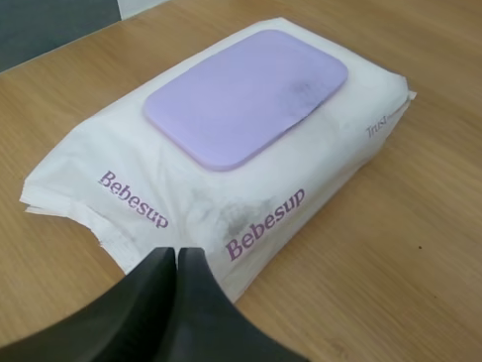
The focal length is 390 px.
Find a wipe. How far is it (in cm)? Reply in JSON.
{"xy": [117, 176], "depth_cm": 19.4}
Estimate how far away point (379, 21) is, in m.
0.384
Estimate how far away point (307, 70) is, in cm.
21.4
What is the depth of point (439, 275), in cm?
22.4
